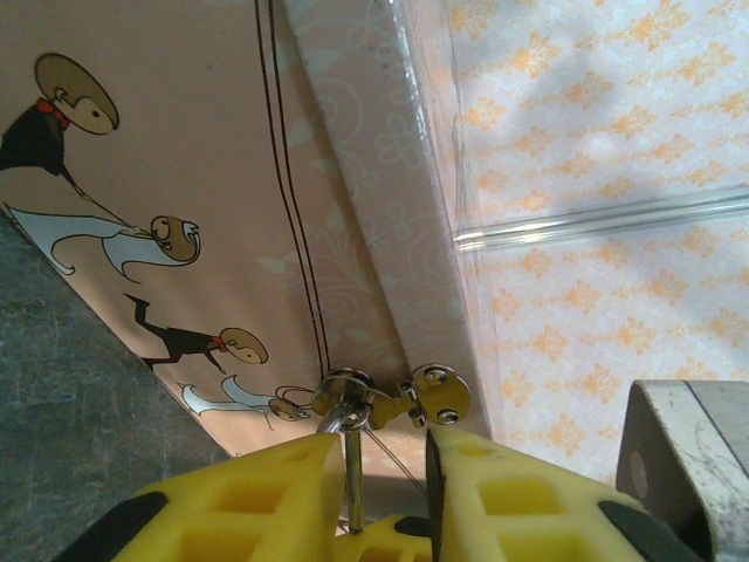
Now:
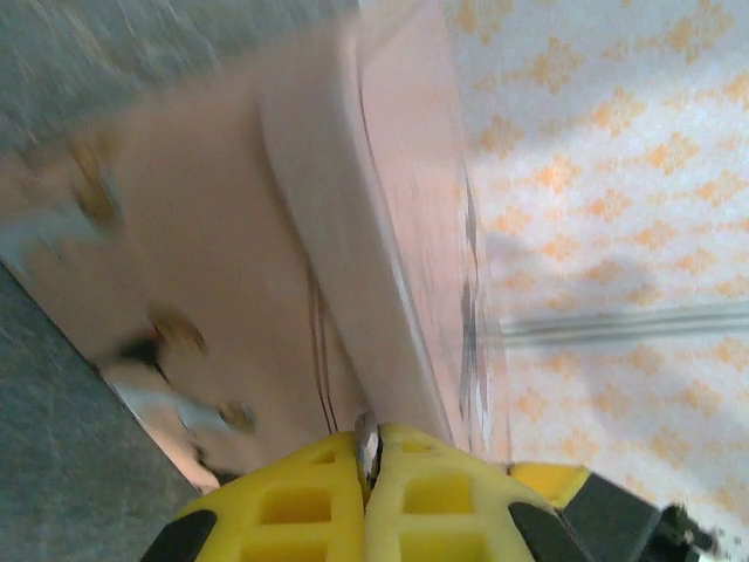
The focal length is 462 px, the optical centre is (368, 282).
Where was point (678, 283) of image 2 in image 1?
[651, 173]
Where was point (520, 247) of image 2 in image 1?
[492, 143]
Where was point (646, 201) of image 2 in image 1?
[626, 84]
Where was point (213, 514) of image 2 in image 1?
on the gripper
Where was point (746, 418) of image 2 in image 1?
[706, 302]
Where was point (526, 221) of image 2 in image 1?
[499, 113]
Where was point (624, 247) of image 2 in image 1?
[600, 137]
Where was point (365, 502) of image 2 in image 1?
on the gripper
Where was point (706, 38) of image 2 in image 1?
out of view
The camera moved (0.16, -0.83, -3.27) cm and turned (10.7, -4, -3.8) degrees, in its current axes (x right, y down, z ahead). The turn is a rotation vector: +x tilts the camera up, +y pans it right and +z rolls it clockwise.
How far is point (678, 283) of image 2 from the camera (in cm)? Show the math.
In image 1: (651, 173)
Lens distortion: small
Corrected for the turn = (651, 173) rotated by (-10.7, 4, 3.8) degrees = (694, 279)
Shift in x = 694 - 678 = 16 px
Pixels from centre = 694 - 368 = 326 px
Depth = (focal length * move right - pixels from centre * move ahead) / shift = (462 * 0.16 - 326 * (-3.27)) / 16 = (73.92 - (-1066.02)) / 16 = 1139.94 / 16 = 71.2 cm
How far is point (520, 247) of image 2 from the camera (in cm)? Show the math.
In image 1: (492, 143)
Lens distortion: small
Corrected for the turn = (492, 143) rotated by (-10.7, 4, 3.8) degrees = (528, 240)
Shift in x = 528 - 520 = 8 px, too small to triangulate
Estimated depth ~ 67.6 cm
